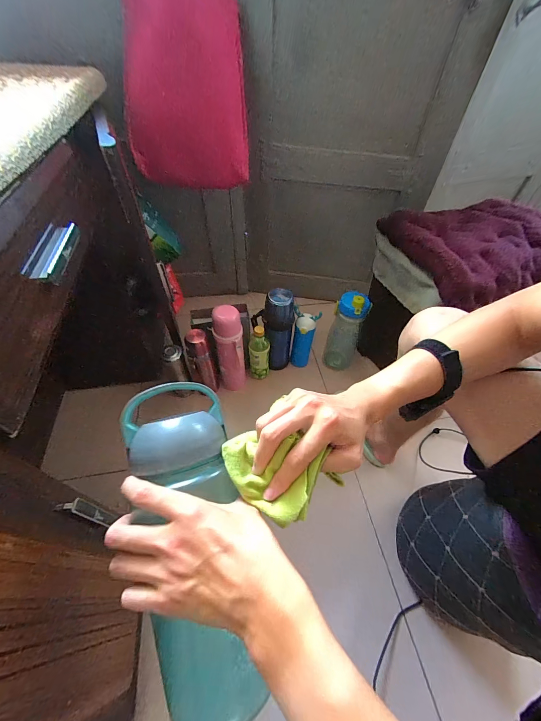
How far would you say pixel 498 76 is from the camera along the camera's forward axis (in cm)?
93.7

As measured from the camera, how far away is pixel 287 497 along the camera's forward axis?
245mm

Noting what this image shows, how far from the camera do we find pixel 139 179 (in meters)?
0.832

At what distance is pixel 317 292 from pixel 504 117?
0.964 metres

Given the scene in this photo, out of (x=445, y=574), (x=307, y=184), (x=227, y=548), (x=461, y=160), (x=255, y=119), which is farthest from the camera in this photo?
(x=461, y=160)

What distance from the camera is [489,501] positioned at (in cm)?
43.8

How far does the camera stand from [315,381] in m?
1.025

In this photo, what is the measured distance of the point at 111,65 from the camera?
75.7 cm

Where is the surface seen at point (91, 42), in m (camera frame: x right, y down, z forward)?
(-0.429, -0.765, 0.715)

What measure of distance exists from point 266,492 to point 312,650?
0.111m

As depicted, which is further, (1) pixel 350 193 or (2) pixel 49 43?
(1) pixel 350 193

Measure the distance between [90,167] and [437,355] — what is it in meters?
0.842

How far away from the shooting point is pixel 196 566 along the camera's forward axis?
0.651 ft

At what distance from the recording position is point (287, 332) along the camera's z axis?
943mm

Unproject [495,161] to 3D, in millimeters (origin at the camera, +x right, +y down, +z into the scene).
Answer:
(1005, -883, 1233)

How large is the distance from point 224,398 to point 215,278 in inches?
23.13

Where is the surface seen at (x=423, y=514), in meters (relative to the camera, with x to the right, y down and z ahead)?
(0.329, 0.331, 0.578)

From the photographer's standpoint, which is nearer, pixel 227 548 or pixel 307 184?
pixel 227 548

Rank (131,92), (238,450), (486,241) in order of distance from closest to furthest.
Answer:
(238,450)
(486,241)
(131,92)

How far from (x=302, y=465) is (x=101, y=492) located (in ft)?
2.443

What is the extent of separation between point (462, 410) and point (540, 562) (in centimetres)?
21.6

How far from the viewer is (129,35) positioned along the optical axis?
2.181 ft

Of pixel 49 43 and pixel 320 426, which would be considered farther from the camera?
pixel 49 43
